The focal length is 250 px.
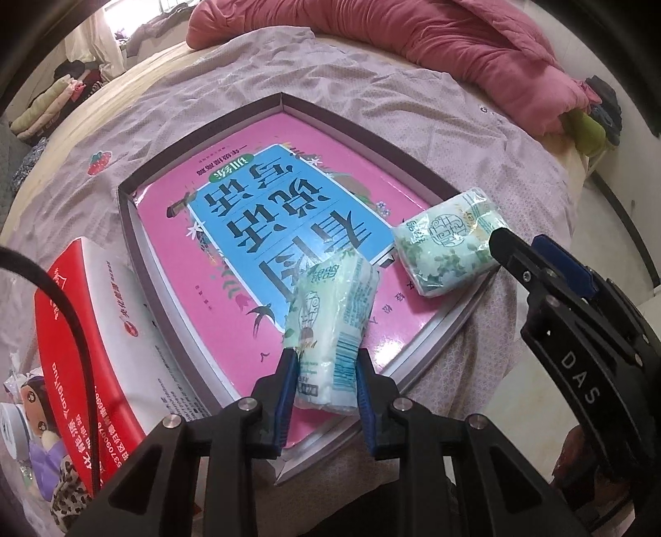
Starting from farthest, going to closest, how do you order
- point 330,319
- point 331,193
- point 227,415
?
point 331,193, point 330,319, point 227,415

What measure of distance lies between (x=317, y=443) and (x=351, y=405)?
1.58 inches

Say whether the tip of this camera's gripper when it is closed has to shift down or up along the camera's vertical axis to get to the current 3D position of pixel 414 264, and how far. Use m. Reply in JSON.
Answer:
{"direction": "up", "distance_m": 0.050}

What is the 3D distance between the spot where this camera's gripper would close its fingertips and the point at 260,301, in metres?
0.065

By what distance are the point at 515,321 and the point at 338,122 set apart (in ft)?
0.833

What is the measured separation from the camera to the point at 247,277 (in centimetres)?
17.6

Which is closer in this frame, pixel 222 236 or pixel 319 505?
pixel 319 505

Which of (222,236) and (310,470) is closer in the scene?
(310,470)

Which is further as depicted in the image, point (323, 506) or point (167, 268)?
point (167, 268)

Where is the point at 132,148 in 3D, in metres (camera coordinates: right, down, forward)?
(-0.303, -0.217, 0.261)

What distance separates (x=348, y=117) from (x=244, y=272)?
0.692 feet

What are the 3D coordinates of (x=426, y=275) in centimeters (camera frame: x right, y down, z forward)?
(6.3, -0.8, 15.2)

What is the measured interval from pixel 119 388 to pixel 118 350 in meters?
0.021

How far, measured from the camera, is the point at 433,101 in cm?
26.1

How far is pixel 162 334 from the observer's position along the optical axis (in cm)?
13.0

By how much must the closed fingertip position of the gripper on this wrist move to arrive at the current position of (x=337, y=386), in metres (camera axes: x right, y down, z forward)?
(0.005, 0.007, -0.029)

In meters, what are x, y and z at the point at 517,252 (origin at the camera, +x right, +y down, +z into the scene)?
(0.100, -0.019, 0.106)

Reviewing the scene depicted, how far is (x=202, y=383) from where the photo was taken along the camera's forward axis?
13.2 cm

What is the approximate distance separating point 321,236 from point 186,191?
14.9 cm

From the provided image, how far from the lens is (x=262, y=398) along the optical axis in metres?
0.083

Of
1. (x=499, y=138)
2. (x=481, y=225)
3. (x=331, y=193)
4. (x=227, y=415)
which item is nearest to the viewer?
(x=227, y=415)

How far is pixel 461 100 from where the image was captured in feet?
0.868

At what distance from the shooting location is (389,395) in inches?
3.31

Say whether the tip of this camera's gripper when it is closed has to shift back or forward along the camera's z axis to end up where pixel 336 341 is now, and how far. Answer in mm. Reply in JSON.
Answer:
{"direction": "back", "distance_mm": 23}

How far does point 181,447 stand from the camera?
0.056 meters

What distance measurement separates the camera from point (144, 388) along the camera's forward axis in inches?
3.44
